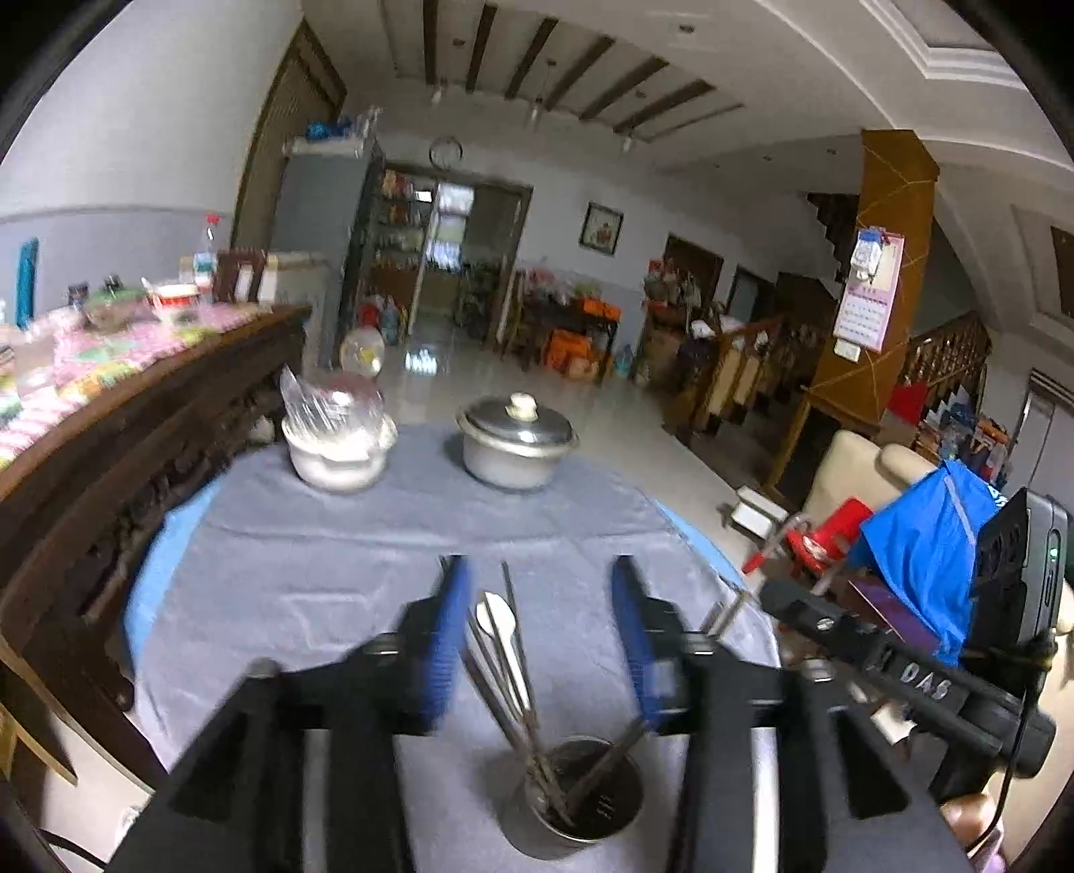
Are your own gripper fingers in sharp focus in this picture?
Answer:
No, the gripper fingers look blurry.
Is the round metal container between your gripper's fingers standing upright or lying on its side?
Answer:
It is standing upright on the table.
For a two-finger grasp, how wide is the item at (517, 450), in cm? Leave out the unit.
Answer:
20.7
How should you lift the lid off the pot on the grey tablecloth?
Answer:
Grip the pale knob at the centre of the lid and raise it straight up.
